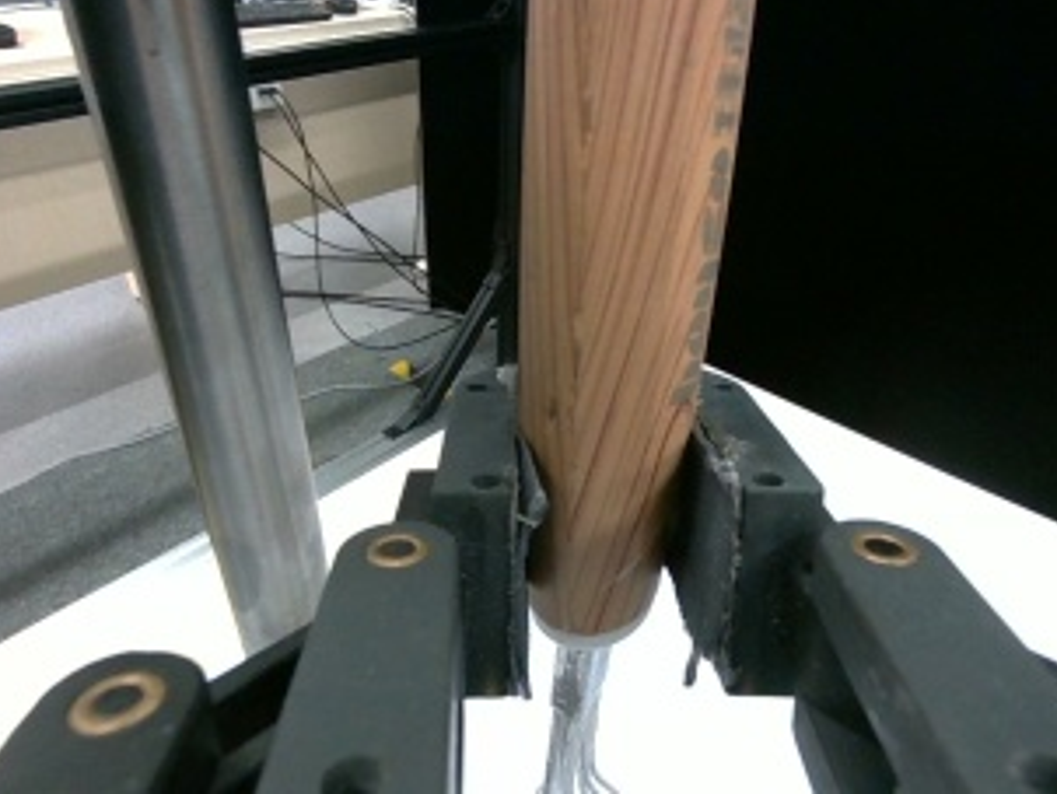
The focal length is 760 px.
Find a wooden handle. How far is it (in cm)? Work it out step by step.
Position in the image: (621, 271)
Endpoints: (521, 291), (713, 297)
Size in pixels = sqrt((713 - 521)^2 + (297 - 291)^2) = 192 px
Real size: about 2.1 cm
Distance = focal length * real size / size in pixels = 760 * 2.1 / 192 = 8.3 cm
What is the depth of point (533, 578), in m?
0.099
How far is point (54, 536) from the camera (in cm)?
143.4
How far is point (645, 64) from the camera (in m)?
0.068
